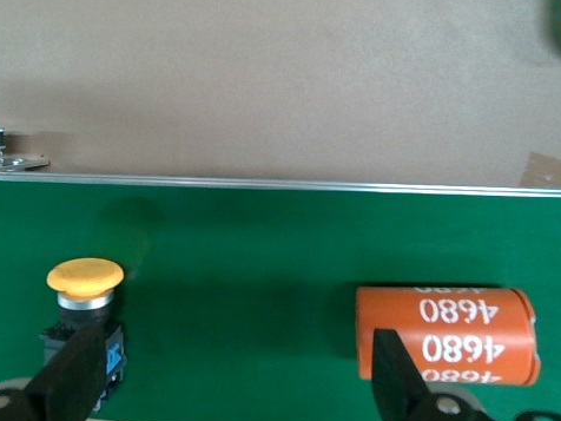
Q: From the camera's view, can you rule out the orange cylinder at pixel (462, 334) being to the right of the yellow-capped button at pixel (83, 278)?
A: no
Q: Which way, left or right, would the yellow-capped button at pixel (83, 278) travel in the picture if someone kicked it straight away from the orange cylinder at pixel (462, 334)?
A: left
